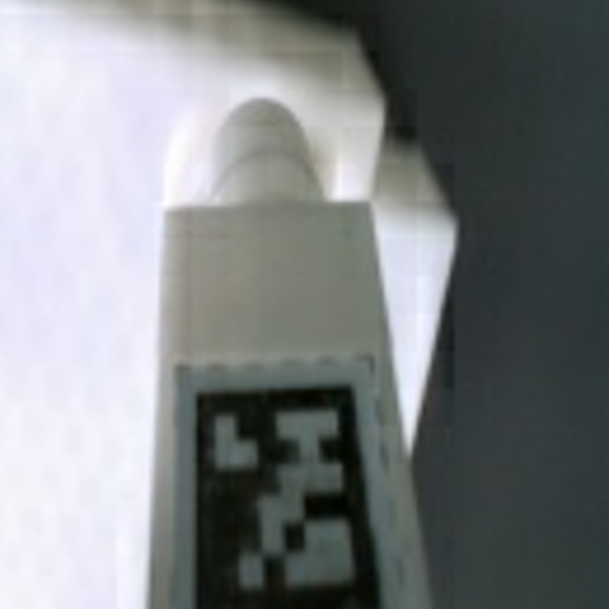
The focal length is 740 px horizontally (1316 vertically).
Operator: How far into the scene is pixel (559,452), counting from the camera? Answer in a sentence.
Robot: I'd estimate 23.1cm.
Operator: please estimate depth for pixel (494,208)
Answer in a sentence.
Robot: The depth is 20.9cm.
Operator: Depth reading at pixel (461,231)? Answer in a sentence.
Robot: It's roughly 20.9cm from the lens.
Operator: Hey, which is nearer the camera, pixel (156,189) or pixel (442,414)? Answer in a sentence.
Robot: Pixel (156,189) is the nearer one.
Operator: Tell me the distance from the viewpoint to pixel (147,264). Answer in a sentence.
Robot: I'd estimate 19.5cm.
